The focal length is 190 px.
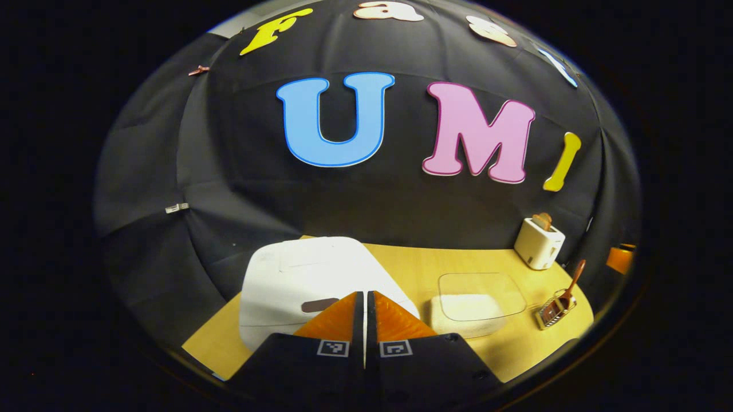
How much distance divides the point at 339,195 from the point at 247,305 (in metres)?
0.456

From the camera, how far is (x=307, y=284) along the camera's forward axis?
259 millimetres

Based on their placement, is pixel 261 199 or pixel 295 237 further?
pixel 295 237

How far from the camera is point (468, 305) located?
0.364m

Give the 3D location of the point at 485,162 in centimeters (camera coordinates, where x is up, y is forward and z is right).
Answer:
(16.7, 44.0, 34.9)

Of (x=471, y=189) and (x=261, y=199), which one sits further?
(x=261, y=199)

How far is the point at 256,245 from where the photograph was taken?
2.317 ft

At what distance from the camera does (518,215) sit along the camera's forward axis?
0.509 metres

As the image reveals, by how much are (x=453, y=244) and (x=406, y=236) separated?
18.9 cm

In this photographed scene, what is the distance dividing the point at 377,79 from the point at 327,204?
18.52 inches

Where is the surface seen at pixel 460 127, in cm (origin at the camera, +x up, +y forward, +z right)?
(26.0, 40.2, 25.4)

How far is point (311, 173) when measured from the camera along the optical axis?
21.36 inches

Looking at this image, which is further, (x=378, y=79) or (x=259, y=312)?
(x=378, y=79)

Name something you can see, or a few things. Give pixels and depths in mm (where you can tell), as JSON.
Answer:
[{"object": "wooden table", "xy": [413, 265], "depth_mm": 598}, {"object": "white rice cooker", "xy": [303, 274], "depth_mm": 283}, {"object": "clear rice box", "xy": [475, 303]}, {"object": "wire chopstick holder", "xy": [551, 312]}, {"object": "white toaster", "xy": [537, 243]}, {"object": "wooden spoon", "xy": [579, 272]}]

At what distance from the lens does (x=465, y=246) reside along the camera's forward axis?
630 millimetres

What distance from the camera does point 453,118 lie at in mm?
392

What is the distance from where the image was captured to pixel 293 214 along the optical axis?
66.6 cm

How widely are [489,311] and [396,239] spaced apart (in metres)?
0.435
